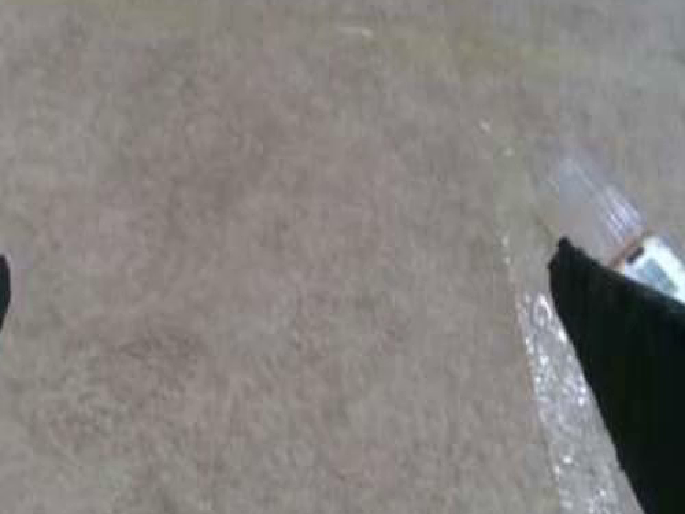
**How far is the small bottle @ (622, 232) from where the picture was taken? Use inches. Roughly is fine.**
Maybe 24 in.

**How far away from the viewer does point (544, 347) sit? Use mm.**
That's 534 mm.

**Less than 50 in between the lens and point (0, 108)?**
Yes.

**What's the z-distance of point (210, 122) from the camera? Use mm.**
Somewhere near 587 mm.

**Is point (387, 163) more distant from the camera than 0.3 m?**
Yes.

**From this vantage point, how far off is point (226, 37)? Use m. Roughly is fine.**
0.66 m.

